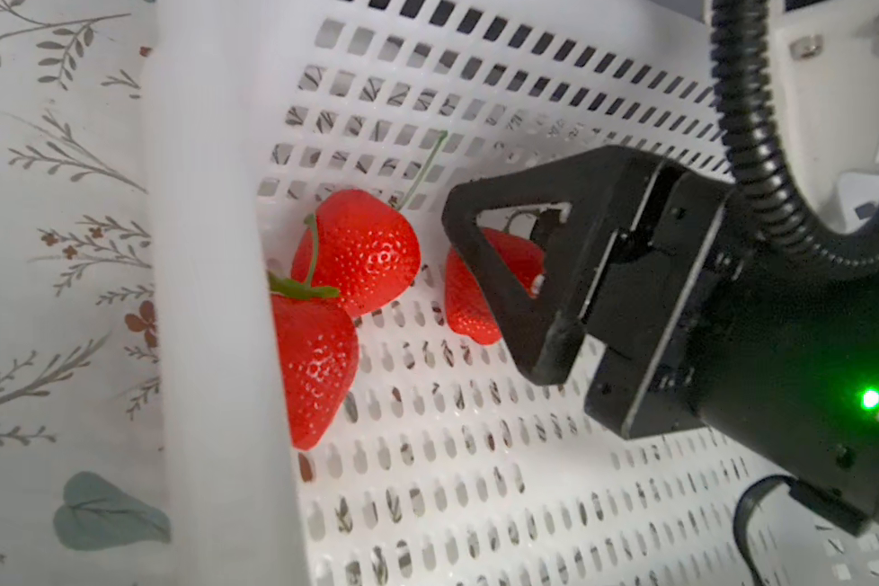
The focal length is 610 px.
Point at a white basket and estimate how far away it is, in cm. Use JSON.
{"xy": [395, 581], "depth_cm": 19.2}
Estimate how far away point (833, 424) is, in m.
0.134
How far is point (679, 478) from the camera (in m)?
0.276
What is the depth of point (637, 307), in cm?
15.3
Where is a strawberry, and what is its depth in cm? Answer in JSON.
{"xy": [370, 251], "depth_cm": 18.3}
